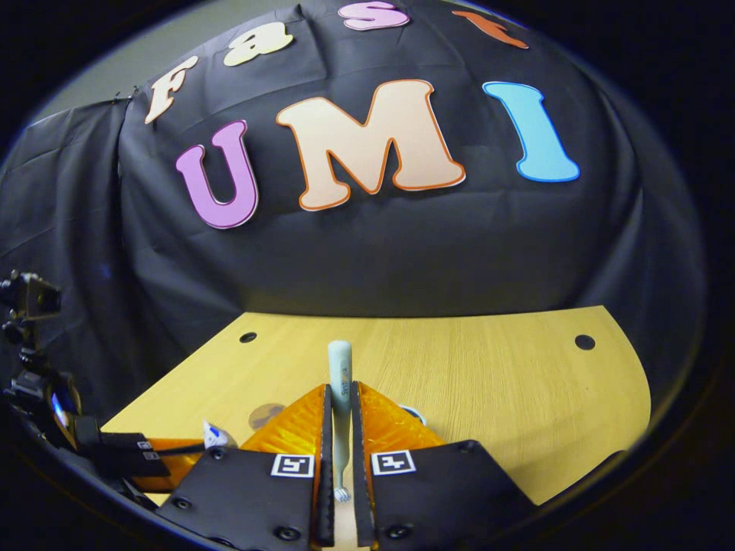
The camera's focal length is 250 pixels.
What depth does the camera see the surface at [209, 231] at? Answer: roughly 0.546 m
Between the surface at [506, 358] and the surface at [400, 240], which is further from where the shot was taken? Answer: the surface at [400, 240]
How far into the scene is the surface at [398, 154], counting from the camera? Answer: roughly 0.451 m
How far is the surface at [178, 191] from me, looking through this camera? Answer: roughly 0.484 m
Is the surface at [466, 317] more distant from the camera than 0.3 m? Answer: yes
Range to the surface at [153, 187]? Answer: roughly 0.469 m
